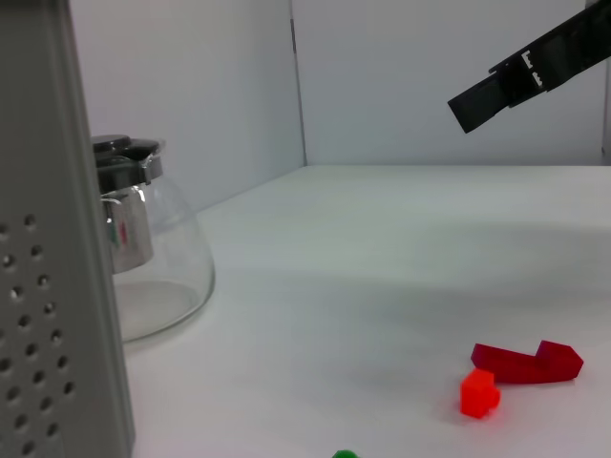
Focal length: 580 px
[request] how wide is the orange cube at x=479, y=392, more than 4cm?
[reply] Nope.
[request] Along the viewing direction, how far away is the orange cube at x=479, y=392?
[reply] Roughly 26cm.
